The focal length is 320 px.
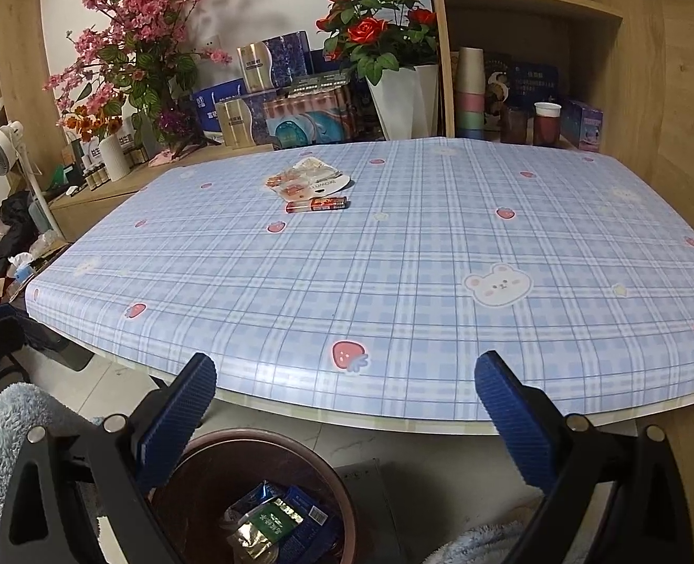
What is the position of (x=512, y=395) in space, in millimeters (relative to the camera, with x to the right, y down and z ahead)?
(49, 34, 82)

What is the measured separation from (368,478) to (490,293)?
1.626ft

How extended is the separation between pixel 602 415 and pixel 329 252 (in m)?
0.307

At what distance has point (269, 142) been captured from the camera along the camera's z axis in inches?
35.41

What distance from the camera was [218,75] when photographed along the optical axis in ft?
3.205

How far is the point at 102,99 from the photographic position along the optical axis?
62.1 cm

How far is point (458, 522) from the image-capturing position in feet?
1.534

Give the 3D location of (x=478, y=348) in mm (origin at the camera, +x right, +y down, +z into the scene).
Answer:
(99, 51, 227)

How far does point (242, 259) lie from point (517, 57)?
93.6 centimetres

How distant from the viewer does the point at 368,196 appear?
447mm

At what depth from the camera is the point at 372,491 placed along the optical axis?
1.787 ft

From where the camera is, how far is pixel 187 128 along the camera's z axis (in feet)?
3.363

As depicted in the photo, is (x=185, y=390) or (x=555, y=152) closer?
(x=185, y=390)

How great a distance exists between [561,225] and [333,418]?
0.340 metres

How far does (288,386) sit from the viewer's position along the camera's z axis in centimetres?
23.7

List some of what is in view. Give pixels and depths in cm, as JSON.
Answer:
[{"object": "flat pink-and-white wrapper", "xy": [307, 177], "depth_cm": 50.5}, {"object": "table", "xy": [451, 271], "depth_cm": 29.9}, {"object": "blue packet", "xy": [307, 521], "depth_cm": 37.0}, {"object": "green foil pouch", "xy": [270, 518], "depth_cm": 37.4}, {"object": "small red stick packet", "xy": [317, 204], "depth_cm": 42.7}]

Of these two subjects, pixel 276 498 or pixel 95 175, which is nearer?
pixel 276 498

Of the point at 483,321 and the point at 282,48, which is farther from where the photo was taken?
the point at 282,48
